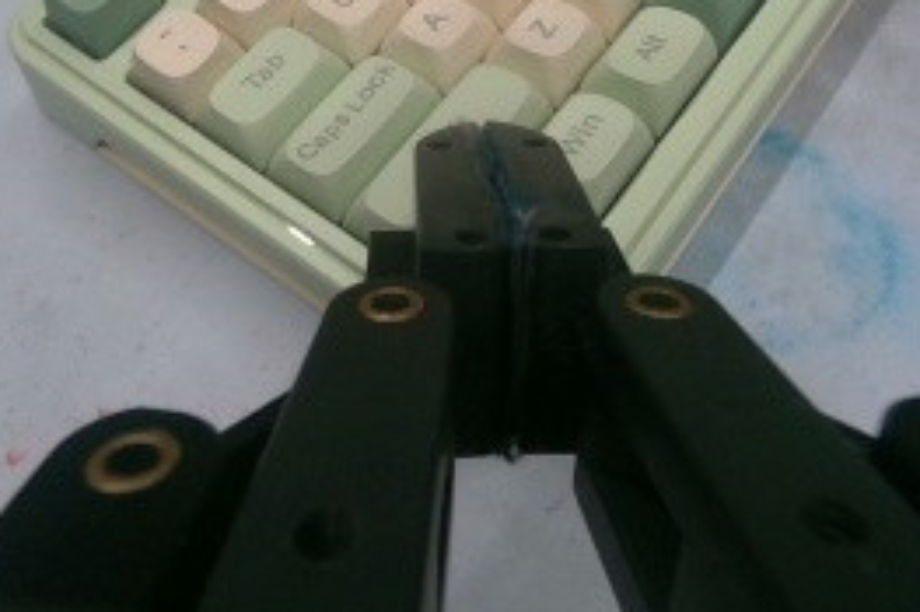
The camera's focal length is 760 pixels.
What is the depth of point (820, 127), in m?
0.159
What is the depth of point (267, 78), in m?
0.143
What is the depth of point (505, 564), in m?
0.128
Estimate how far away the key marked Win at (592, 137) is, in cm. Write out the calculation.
Real size ≈ 1.6 cm
Edge pixels: (563, 108), (627, 172)
Apparent size = √((627 − 563)² + (172 − 108)²) = 91 px
Distance from the camera = focal length × real size ÷ apparent size = 760 × 1.6 ÷ 91 = 13.4 cm
